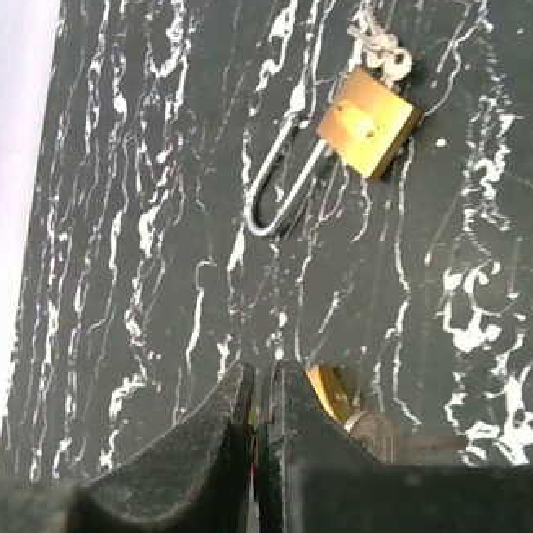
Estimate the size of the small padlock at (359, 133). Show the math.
True size ≈ 4.5 cm
Edges: (342, 158), (391, 89)
Apparent size = √((391 − 342)² + (158 − 89)²) = 85 px
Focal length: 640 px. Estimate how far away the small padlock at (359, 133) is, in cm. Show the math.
Depth = focal length × true size / apparent size = 640 × 4.5 / 85 = 33.9 cm
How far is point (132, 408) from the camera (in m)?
0.527
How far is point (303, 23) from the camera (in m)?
0.420
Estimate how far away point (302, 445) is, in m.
0.092
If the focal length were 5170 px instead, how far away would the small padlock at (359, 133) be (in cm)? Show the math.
Depth = focal length × true size / apparent size = 5170 × 4.5 / 85 = 273.7 cm
